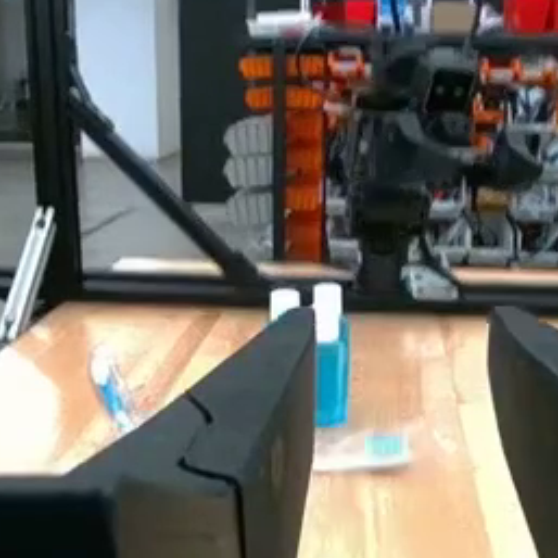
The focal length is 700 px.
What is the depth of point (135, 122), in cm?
531.3
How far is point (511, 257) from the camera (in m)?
2.33
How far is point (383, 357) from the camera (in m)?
0.64
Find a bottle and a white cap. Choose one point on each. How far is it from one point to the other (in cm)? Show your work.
Bottle: pixel (337, 385), depth ≈ 51.8 cm
White cap: pixel (333, 289), depth ≈ 54.7 cm
Difference in the image plane ≈ 6.8 cm
Depth difference = 54.7 - 51.8 = 2.9 cm
Distance = sqrt(difference in the image plane^2 + depth difference^2) = sqrt(6.8^2 + 2.9^2) = 7.4 cm
